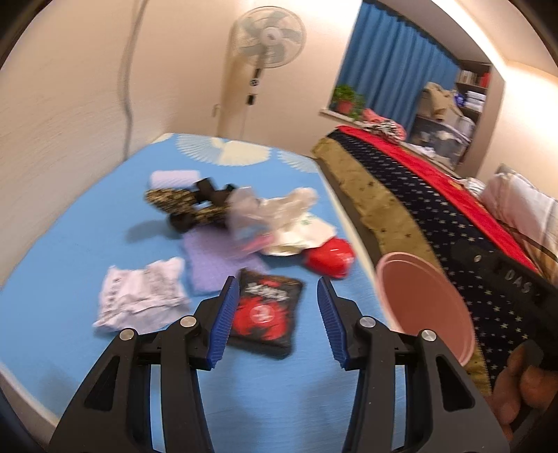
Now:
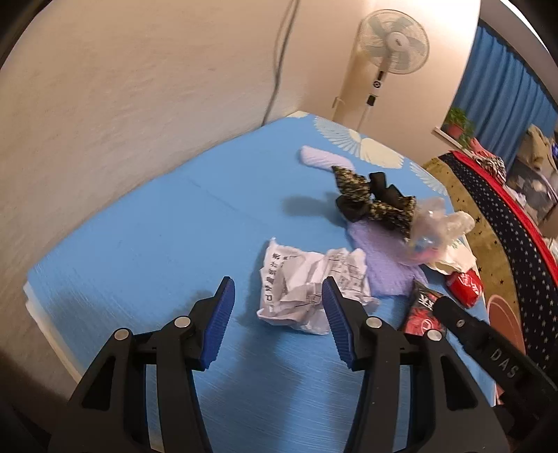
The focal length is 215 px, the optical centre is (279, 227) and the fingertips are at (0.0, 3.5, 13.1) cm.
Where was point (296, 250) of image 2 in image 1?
[127, 270]
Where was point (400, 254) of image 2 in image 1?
[230, 249]
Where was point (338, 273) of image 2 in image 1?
[152, 283]
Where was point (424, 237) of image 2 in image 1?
[244, 228]
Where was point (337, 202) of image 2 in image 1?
[170, 218]
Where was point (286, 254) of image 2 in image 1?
[123, 276]
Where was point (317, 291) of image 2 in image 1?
[130, 301]
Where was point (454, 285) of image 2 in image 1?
[312, 261]
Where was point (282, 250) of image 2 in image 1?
[121, 273]
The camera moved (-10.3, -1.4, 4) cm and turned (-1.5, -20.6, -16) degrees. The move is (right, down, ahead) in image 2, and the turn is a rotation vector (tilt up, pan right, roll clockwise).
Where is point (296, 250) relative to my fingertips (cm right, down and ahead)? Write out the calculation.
Same point in image 1: (127, 270)
Lens distortion: too large to triangulate
Depth ≈ 18.0 cm
Right of the camera = (x − centre x) × depth ÷ focal length = (296 − 279) × 18.0 ÷ 215 = 1.4 cm
Down from the camera = (y − centre y) × depth ÷ focal length = (250 − 227) × 18.0 ÷ 215 = 1.9 cm
From the fingertips = (right, down, depth) − fingertips = (1.4, 1.9, 18.0) − (0.0, 3.5, 13.1) = (1.4, -1.6, 4.9) cm
Between the fingers? no
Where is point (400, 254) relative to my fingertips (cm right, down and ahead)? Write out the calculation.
Same point in image 1: (230, 249)
Lens distortion: too large to triangulate
Depth ≈ 20.8 cm
Right of the camera ≈ 13.4 cm
Down from the camera ≈ 3.0 cm
From the fingertips = (right, down, depth) − fingertips = (13.4, 3.0, 20.8) − (0.0, 3.5, 13.1) = (13.4, -0.5, 7.7) cm
Between the fingers? no
